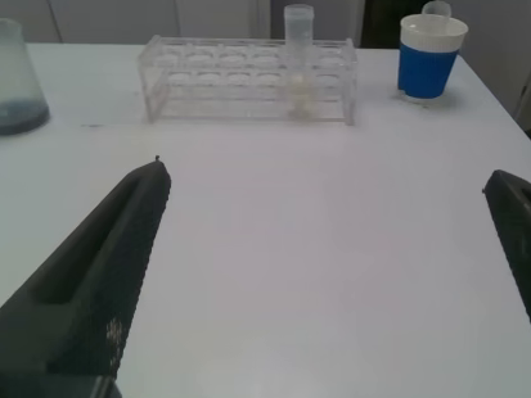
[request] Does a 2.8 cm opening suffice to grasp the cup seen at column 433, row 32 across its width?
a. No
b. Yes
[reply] a.
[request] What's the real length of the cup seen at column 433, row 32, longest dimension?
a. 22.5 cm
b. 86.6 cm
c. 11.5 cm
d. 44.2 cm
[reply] c.
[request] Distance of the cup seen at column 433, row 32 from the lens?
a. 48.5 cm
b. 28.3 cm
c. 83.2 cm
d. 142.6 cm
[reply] a.
